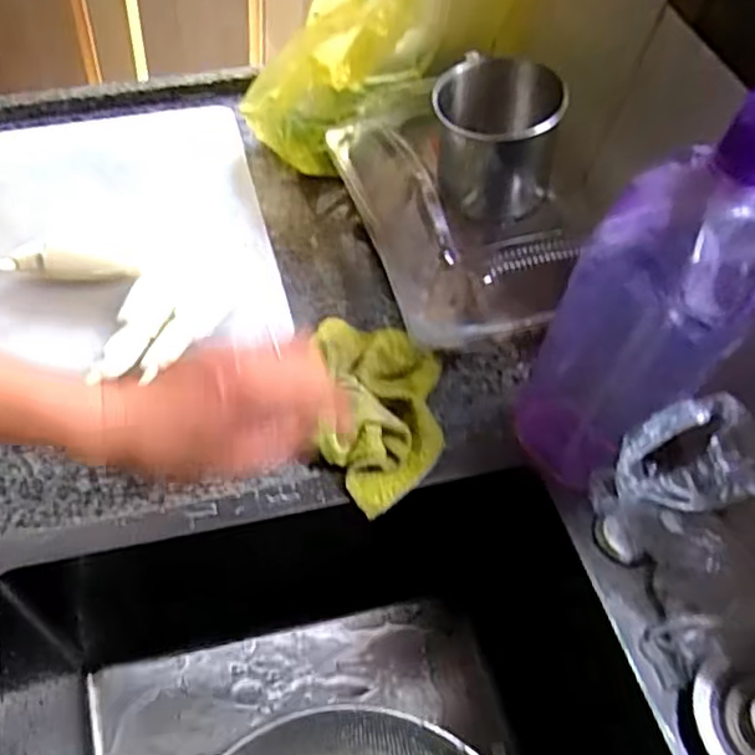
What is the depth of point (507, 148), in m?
0.454
